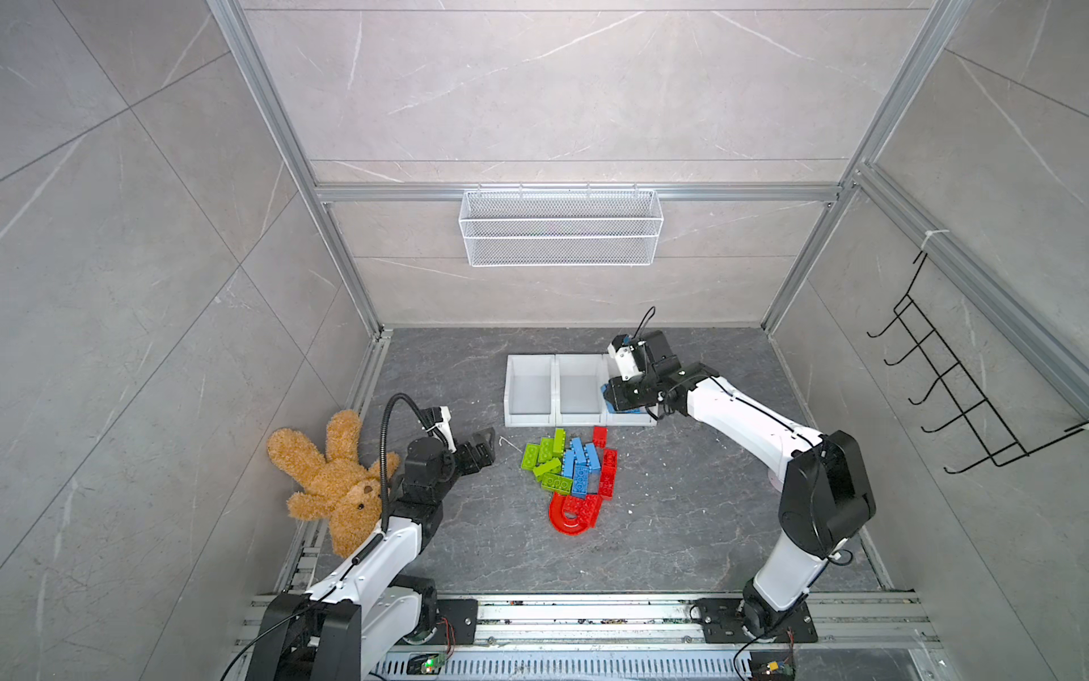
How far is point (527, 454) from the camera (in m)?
0.96
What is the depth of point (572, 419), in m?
0.98
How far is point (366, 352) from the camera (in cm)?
124.9
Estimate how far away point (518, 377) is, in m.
1.11
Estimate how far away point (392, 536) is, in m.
0.57
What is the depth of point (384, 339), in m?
1.25
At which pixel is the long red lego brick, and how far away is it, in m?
(610, 462), 0.920 m
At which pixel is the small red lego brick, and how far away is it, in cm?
(600, 434), 98.3 cm
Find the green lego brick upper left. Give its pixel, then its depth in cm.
(531, 452), 97.0 cm
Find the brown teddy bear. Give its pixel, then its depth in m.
(343, 492), 0.823 m
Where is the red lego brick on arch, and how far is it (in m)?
(589, 508), 0.857 m
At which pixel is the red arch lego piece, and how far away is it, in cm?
(574, 528), 86.2 cm
